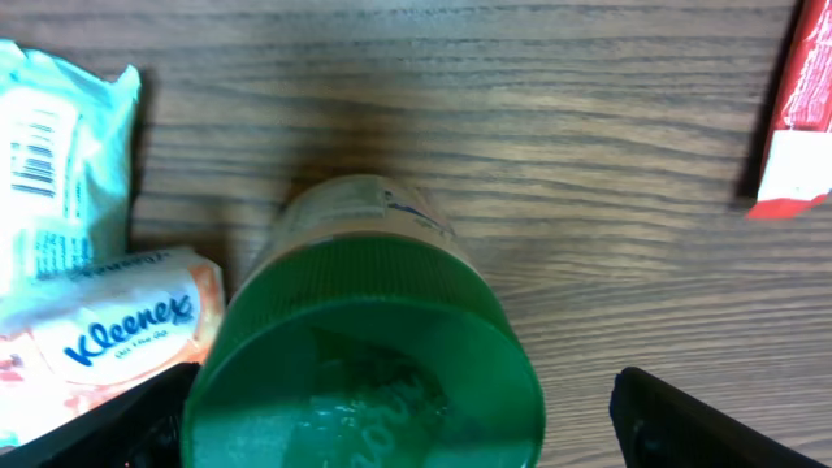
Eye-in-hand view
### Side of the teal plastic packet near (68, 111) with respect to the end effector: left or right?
left

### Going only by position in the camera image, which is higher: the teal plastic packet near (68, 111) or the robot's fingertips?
the teal plastic packet near (68, 111)

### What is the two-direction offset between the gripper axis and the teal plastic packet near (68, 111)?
9.1 cm to the left / 5.4 cm up

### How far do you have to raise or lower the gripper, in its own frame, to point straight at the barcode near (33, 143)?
4.7 cm up

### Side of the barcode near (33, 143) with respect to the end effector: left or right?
left

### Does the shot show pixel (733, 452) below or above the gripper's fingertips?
below

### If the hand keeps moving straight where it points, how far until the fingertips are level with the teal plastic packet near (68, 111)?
4.1 cm

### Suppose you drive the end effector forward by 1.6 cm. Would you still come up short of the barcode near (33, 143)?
yes

